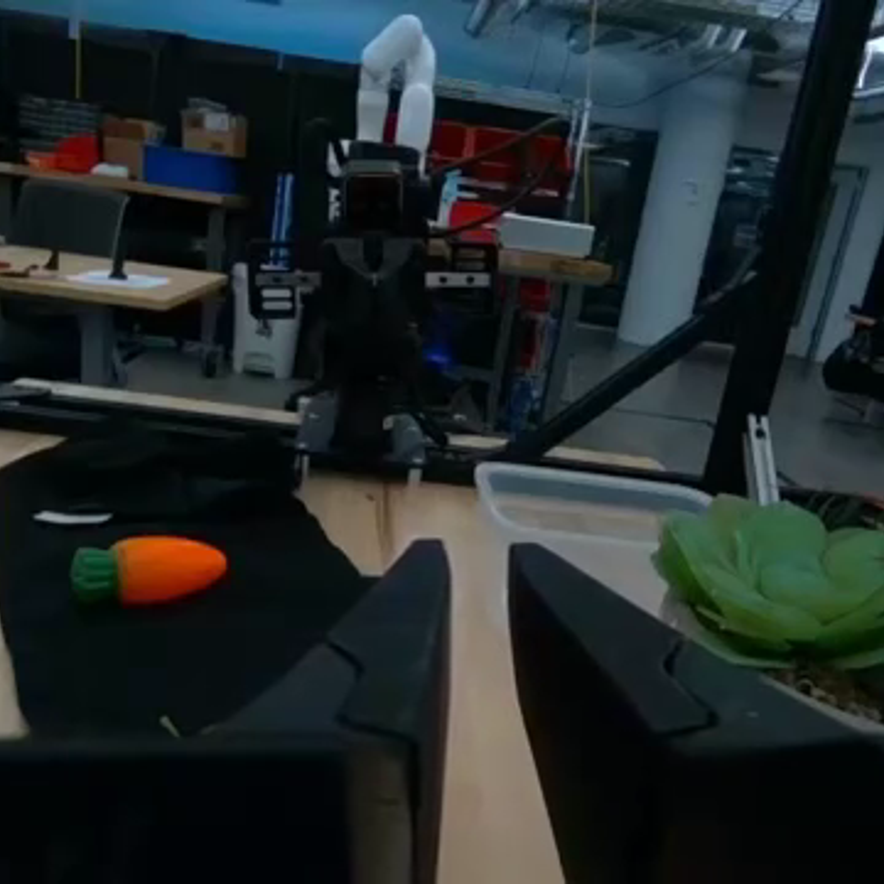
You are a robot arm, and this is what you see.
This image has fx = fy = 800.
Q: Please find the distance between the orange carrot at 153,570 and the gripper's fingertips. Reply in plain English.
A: roughly 405 millimetres
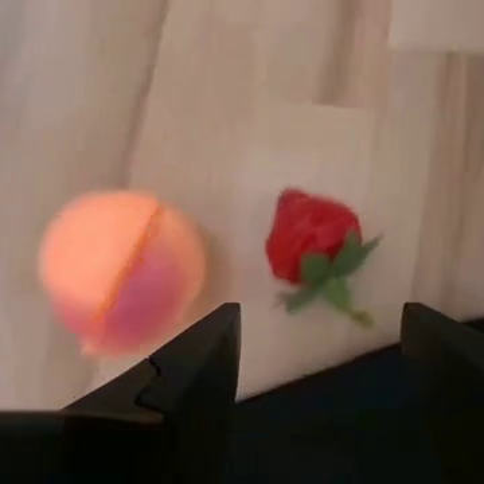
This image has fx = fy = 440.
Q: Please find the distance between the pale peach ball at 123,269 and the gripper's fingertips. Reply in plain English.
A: roughly 58 millimetres
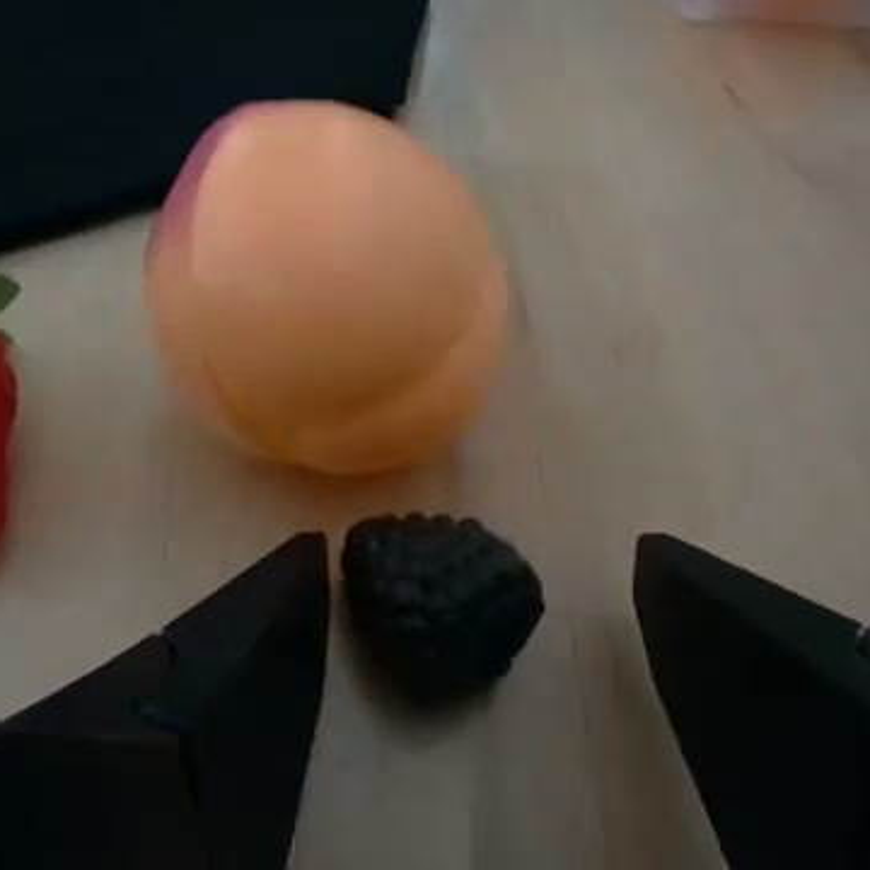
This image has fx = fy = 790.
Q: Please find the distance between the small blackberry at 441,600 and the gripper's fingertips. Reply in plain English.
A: roughly 17 millimetres
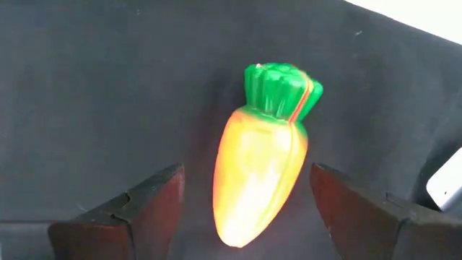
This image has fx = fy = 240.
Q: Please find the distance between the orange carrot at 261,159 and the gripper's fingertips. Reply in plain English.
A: roughly 11 millimetres
